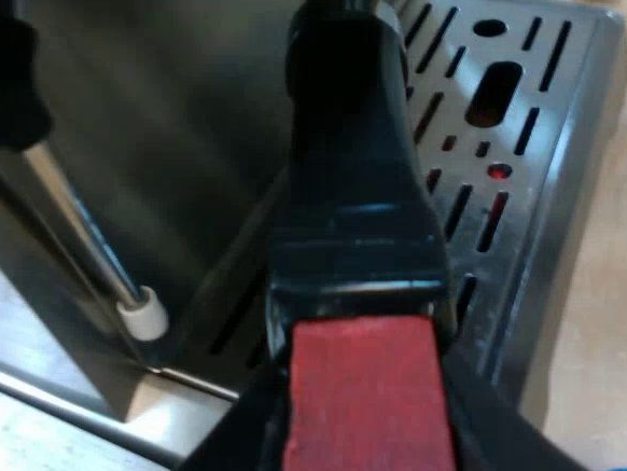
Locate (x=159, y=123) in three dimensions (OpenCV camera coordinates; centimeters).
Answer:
(-5.0, -3.7, 21.8)

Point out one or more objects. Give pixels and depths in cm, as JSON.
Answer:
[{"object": "stainless slotted drip tray", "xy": [525, 149], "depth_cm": 30.1}]

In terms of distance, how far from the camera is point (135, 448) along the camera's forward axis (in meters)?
0.225

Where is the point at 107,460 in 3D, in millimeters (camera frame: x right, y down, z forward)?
(-70, 76, 223)

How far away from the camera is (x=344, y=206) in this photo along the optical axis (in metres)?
0.105

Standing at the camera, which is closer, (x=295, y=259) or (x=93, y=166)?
(x=295, y=259)

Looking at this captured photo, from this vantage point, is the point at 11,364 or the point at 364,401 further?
the point at 11,364

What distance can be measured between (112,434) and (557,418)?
174 millimetres

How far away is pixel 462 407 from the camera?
0.296 ft

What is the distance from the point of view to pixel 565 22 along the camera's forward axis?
36.2 cm

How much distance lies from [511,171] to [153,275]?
162mm

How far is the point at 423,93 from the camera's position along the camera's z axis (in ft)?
1.105

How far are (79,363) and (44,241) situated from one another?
0.046 meters

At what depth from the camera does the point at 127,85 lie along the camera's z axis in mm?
200

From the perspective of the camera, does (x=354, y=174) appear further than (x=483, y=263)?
No

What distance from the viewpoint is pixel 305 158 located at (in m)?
0.115

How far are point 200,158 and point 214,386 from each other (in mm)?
83

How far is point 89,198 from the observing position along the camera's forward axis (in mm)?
192
